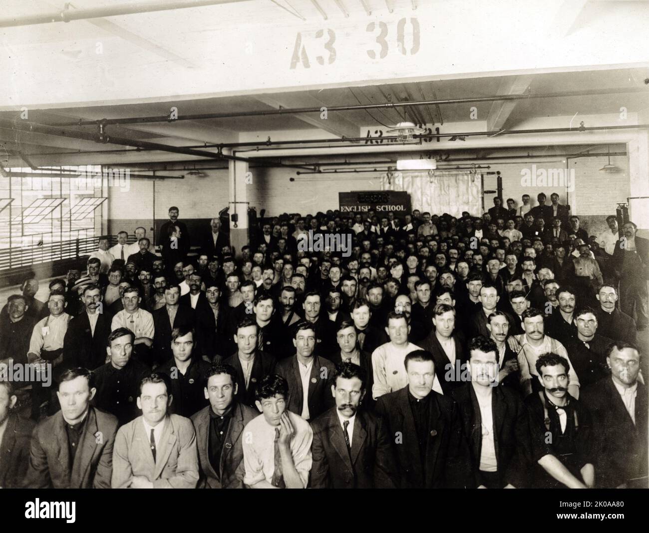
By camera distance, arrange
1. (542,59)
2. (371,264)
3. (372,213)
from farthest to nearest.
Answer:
(372,213)
(371,264)
(542,59)

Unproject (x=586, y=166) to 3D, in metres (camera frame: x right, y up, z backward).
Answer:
(4.97, 1.89, -8.83)

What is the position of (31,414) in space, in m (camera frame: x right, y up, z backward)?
(-2.18, -1.10, -3.47)

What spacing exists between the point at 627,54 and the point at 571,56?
317mm

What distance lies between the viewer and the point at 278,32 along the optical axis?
3170mm

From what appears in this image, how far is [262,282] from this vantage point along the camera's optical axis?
5.55m

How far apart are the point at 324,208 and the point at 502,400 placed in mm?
9306

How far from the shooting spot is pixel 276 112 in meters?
4.25

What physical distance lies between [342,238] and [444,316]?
13.4 feet

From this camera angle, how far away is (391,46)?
3.02m

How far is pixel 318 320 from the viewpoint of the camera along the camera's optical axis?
410 cm

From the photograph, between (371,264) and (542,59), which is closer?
(542,59)

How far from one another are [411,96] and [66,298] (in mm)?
4869

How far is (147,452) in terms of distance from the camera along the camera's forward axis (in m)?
3.05

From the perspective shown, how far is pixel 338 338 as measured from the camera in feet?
11.9

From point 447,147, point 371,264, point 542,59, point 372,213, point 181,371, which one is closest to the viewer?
point 542,59

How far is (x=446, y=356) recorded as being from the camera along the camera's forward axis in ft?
11.8

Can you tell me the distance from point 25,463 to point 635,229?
21.4 feet

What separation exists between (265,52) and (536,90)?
4181mm

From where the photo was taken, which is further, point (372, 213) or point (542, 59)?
point (372, 213)

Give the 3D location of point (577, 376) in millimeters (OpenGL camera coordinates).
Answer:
(1892, -820, -3480)

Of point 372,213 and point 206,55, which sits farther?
point 372,213

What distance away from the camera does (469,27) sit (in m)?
2.93
